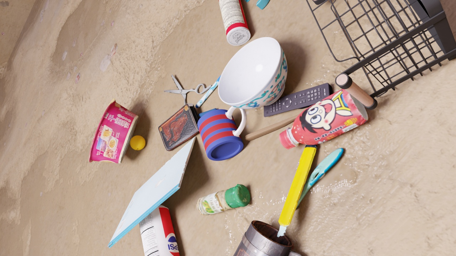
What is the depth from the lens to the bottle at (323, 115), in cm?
52.4
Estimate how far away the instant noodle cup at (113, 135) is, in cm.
87.2
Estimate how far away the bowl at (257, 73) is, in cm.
61.0
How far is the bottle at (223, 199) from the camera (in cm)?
63.3
